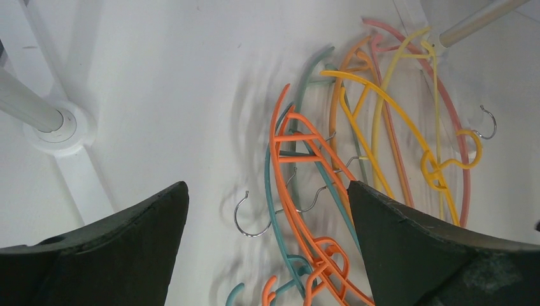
Relative to the camera, the point at <49, 50> sits at a depth of 12.1 in.
The estimated depth of the point at <511, 34> from the camera is 20.8 in.
Measured from the camera, the point at <118, 113> is 12.5 in away.
Of the point at <28, 165> and the point at <480, 91>, the one farther from the camera is the point at <480, 91>.
The point at <435, 96> appears at a camera distance of 17.5 in.
In this image, the depth of the point at <133, 169> is roughly 12.4 in.
Measured point to point, the point at <49, 50> and the point at <511, 34> are 30.0 in apart.
